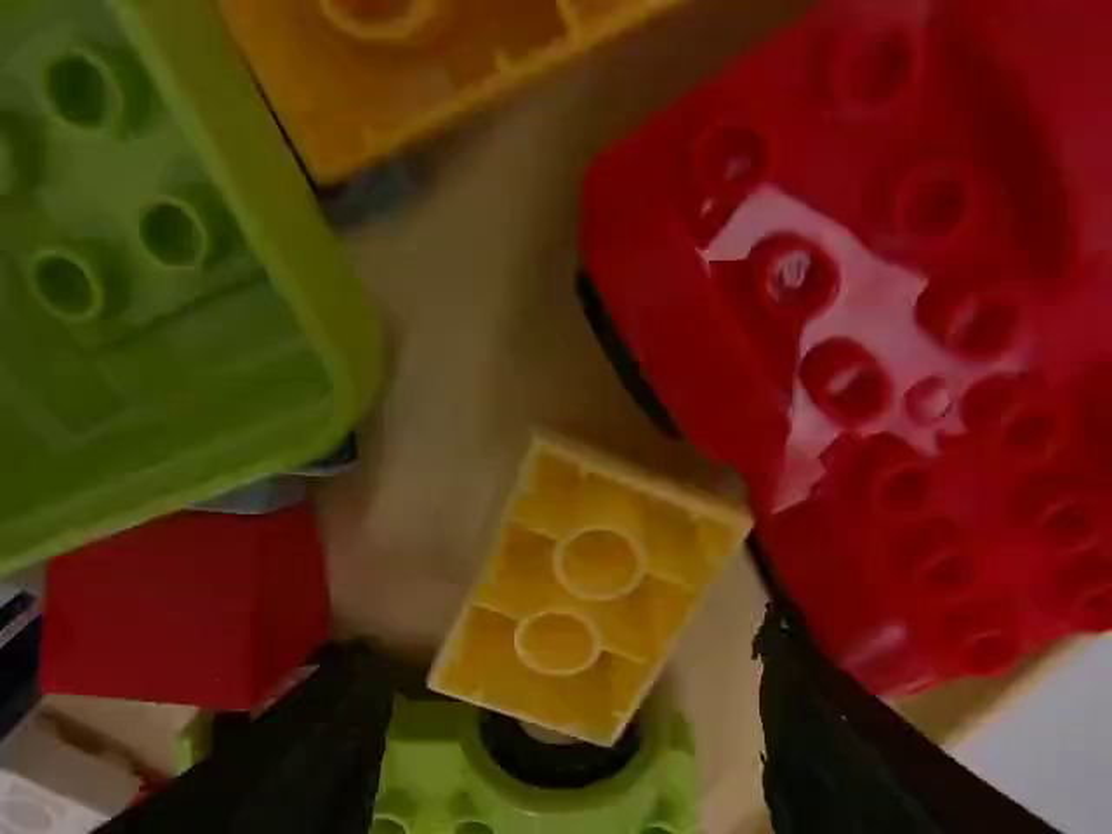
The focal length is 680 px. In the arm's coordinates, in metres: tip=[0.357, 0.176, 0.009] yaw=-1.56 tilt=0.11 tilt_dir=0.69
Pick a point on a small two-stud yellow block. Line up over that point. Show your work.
Small two-stud yellow block: pixel (582, 593)
Going straight down, the gripper lands at: (574, 666)
Error right in the image: about 0.001 m
Error up in the image: about 0.014 m
Image right, in the arm's axes = (cos(yaw), sin(yaw)) = (cos(-1.56), sin(-1.56)) = (0.011, -1.000)
Image up, in the arm's axes = (-sin(yaw), cos(yaw)) = (1.000, 0.011)
Move = error right * image right + error up * image up = 0.001 * (0.011, -1.000) + 0.014 * (1.000, 0.011) = (0.014, -0.001) m
Target = tip + move = (0.357, 0.176) + (0.014, -0.001) = (0.371, 0.175) m
Length of the move = sqrt(0.014^2 + (-0.001)^2) = 0.014 m
Lined up already (within 0.02 m)? 0.014 < 0.02, so yes
